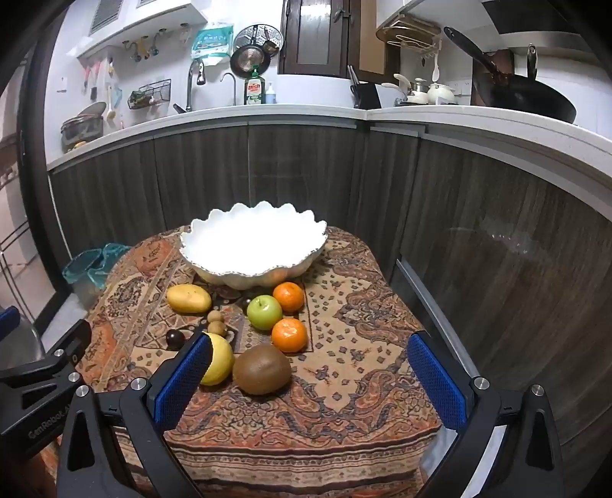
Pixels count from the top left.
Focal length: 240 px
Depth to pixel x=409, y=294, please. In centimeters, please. 56.3 centimeters.
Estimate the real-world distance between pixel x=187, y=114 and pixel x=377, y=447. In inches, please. 39.7 inches.
